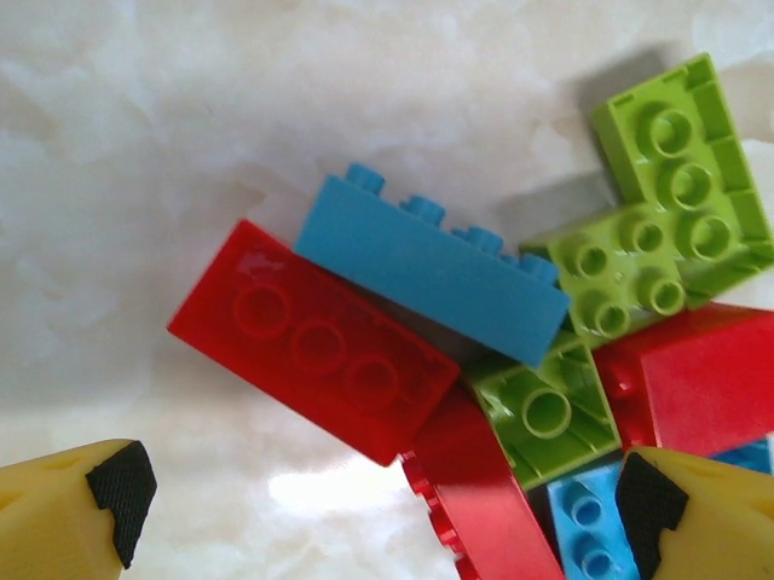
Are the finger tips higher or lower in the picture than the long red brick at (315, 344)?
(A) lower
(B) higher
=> (A)
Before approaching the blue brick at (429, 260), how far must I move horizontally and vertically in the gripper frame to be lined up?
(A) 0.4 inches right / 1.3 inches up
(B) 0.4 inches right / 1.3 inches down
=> (A)
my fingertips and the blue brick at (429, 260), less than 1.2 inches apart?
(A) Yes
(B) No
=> (B)
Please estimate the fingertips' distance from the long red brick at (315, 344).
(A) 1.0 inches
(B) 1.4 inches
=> (B)
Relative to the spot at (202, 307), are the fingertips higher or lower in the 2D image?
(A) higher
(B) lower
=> (B)
